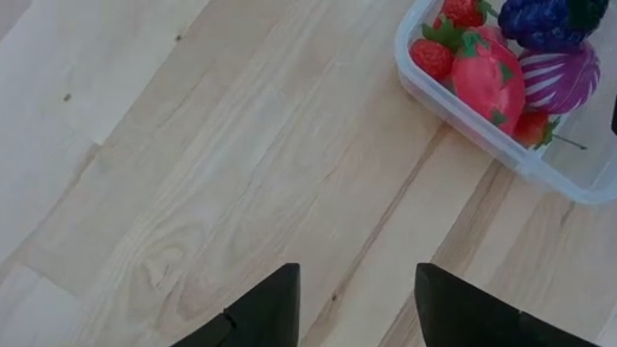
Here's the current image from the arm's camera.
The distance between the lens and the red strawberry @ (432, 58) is 25.0cm.
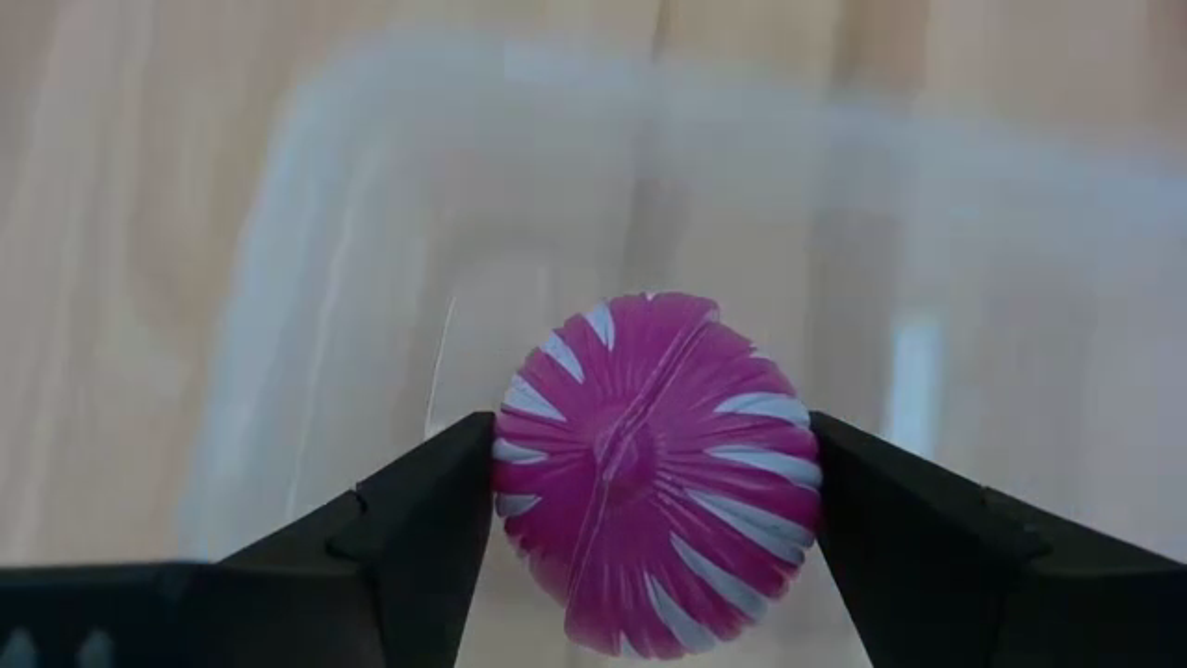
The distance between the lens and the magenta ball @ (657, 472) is 8.5cm.
